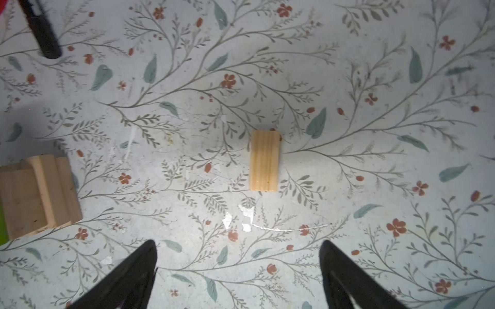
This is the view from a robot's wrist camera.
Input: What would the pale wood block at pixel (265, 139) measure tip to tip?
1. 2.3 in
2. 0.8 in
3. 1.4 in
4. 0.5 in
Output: 1
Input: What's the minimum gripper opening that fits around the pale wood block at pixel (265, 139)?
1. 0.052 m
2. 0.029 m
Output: 2
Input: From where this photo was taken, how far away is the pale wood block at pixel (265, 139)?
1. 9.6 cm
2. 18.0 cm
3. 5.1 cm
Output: 2
